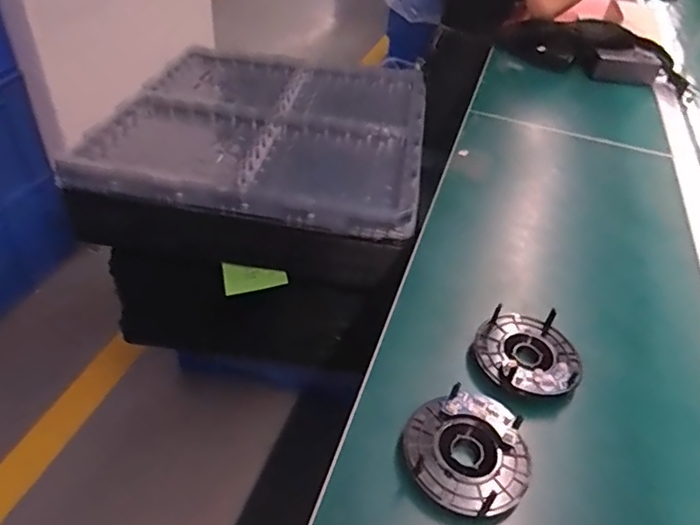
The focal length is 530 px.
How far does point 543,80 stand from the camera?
1171mm

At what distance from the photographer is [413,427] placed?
447 mm

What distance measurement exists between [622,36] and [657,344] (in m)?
0.872

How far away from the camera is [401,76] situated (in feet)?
3.906

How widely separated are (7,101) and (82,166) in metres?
0.688

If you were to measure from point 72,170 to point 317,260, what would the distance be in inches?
15.35

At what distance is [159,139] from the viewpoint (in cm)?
95.2

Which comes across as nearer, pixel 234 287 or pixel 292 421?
pixel 234 287

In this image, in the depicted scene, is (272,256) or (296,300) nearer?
(272,256)

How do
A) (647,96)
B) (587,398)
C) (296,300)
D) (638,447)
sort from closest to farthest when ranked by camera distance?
(638,447), (587,398), (296,300), (647,96)

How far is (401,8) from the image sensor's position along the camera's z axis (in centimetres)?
251.6

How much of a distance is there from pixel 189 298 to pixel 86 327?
2.742 ft

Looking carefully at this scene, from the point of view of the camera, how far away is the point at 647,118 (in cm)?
112.6

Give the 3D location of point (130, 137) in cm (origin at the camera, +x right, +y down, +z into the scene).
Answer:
(-38.5, -22.0, 93.1)

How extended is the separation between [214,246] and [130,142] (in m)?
0.259

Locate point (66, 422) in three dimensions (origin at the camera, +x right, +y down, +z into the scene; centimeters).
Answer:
(-67.4, 38.0, 126.1)

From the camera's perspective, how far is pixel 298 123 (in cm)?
102.4

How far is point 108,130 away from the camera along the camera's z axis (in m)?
0.914

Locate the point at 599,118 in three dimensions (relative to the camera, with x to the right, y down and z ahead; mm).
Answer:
(533, -308, 1137)

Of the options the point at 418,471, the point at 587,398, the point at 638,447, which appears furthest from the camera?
the point at 587,398

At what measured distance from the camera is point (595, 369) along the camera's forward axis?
645mm

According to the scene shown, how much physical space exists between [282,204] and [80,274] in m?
1.085
